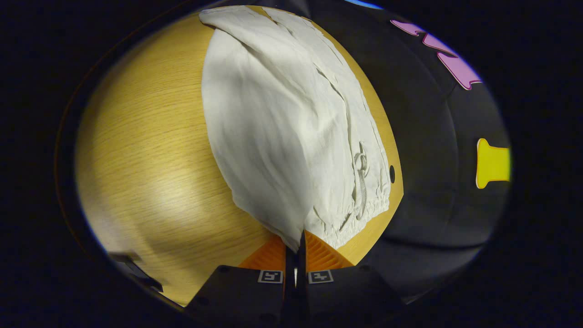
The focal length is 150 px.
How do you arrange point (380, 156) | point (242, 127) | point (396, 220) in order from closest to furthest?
point (242, 127)
point (380, 156)
point (396, 220)

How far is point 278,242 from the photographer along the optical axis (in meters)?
0.110

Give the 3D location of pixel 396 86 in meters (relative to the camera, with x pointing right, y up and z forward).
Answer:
(0.323, 0.286, 0.295)

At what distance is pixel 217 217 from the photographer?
99 millimetres

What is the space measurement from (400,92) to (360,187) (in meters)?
0.389

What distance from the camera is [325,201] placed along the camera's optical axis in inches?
5.96

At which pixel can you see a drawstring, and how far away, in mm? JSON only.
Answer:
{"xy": [362, 175], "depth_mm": 204}

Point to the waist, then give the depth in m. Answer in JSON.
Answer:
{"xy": [291, 234], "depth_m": 0.116}

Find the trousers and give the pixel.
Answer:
(273, 128)

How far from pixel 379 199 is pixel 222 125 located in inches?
10.95

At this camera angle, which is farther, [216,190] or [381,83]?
[381,83]

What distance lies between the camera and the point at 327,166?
15.7cm

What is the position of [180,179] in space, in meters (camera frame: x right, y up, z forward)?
(-0.085, -0.010, 0.087)

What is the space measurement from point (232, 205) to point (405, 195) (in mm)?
560

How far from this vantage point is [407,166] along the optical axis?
1.262ft

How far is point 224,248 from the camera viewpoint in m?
0.096

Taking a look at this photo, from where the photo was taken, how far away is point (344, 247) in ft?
0.596

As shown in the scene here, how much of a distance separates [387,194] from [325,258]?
0.834 feet

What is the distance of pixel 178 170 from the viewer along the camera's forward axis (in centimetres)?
8.6

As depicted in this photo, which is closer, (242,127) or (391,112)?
(242,127)

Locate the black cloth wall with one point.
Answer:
[437,151]
